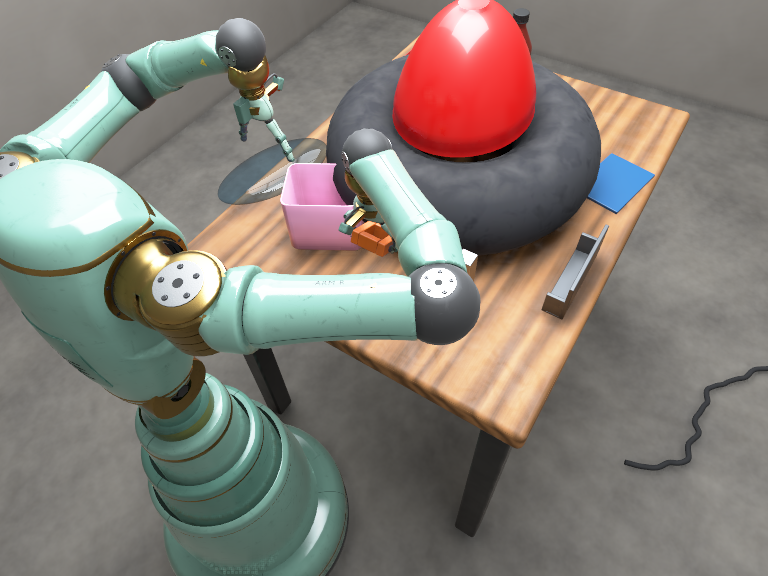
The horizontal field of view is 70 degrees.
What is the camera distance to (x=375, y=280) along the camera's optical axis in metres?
0.573

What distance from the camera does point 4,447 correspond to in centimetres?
172.7

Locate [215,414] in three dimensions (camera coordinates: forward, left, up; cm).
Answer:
(97.0, 29.6, -22.2)

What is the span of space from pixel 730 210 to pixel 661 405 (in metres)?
0.988

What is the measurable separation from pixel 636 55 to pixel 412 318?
2.687 meters

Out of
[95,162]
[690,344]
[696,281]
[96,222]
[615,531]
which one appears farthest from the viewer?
[95,162]

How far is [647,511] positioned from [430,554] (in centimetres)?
62.2

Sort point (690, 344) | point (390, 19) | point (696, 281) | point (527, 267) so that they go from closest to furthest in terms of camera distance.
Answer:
point (527, 267)
point (690, 344)
point (696, 281)
point (390, 19)

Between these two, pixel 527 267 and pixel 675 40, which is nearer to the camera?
pixel 527 267

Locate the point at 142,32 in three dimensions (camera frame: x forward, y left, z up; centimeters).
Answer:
(226.7, 99.0, 104.7)

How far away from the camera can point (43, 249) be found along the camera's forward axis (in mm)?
557

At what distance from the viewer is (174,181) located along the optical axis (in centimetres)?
244.2

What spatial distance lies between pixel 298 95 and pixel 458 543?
2.203 metres

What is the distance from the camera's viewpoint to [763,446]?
5.411ft

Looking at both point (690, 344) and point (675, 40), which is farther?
point (675, 40)

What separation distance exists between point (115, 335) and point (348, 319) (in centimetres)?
29.0

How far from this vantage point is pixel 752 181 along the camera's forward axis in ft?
7.615

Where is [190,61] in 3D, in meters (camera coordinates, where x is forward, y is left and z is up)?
(0.788, 0.276, 0.323)

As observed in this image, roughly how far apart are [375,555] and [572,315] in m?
0.911

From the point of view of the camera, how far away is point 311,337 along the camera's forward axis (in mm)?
582

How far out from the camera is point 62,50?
202.5cm

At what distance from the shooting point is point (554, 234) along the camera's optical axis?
114.4 centimetres
